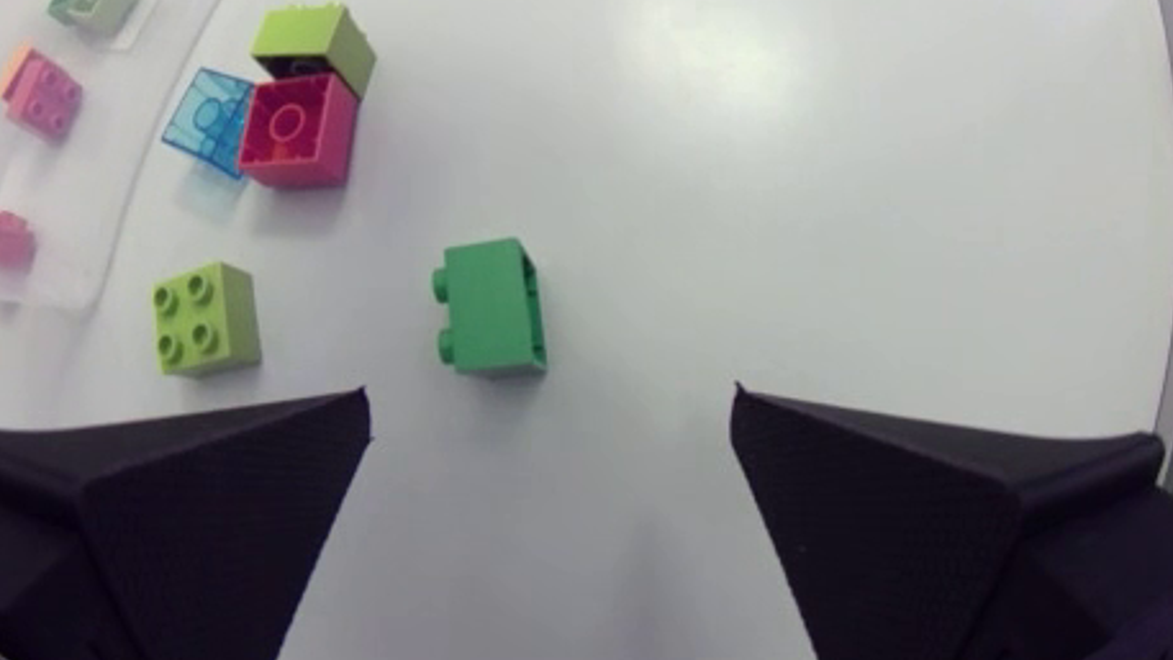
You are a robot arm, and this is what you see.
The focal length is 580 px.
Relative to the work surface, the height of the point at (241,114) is 1.9 centimeters.
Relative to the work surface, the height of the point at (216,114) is 2.1 centimeters.
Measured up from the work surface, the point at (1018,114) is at 0.0 centimeters.
